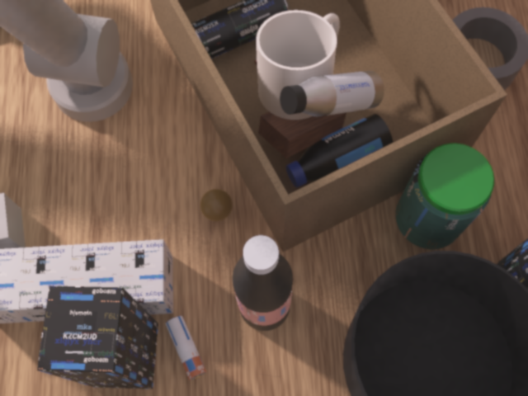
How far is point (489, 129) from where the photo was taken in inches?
33.28

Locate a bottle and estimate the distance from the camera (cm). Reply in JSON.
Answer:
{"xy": [333, 94], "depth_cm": 69.0}

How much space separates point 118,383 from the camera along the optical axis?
66.9 cm

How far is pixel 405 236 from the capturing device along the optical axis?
786 millimetres

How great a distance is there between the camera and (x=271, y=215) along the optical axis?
0.740 metres

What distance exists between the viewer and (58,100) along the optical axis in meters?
0.831

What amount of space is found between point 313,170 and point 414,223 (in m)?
0.135

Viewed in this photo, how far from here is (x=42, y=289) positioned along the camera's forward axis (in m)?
0.708

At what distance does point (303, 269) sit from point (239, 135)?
0.627ft

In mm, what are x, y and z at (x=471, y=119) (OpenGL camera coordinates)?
(219, 83, -685)

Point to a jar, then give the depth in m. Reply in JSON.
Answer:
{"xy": [445, 195], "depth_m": 0.668}

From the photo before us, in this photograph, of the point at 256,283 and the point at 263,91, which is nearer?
the point at 256,283

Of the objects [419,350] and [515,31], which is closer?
[419,350]

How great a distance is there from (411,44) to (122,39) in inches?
15.46

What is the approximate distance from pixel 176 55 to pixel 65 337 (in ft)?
1.443

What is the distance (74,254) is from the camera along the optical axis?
0.722m

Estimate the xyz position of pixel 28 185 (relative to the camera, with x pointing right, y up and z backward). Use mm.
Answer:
(-300, 16, -828)

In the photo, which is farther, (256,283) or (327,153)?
(327,153)

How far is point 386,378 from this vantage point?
73.4 cm
